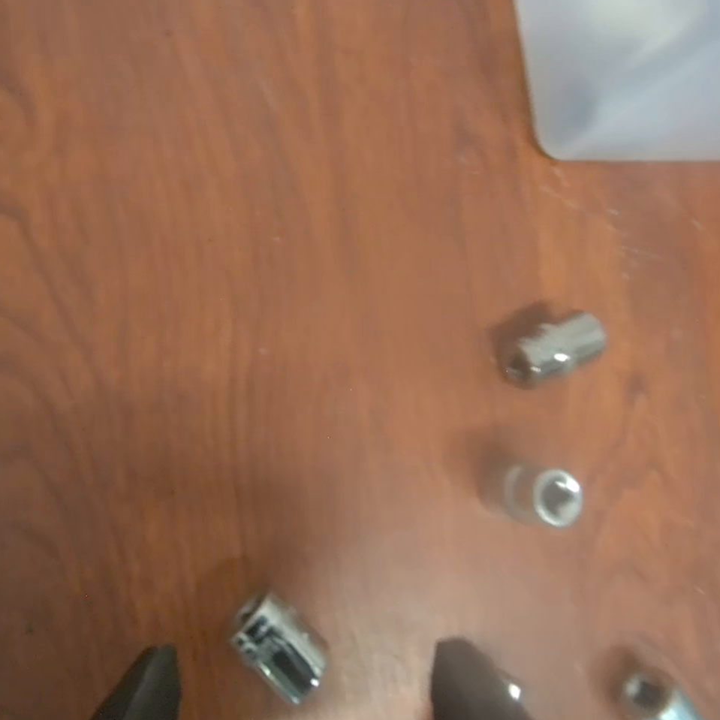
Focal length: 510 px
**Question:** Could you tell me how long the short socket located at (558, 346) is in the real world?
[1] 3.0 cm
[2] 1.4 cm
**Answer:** 1

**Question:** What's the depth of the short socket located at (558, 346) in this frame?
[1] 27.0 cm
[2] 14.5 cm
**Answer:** 2

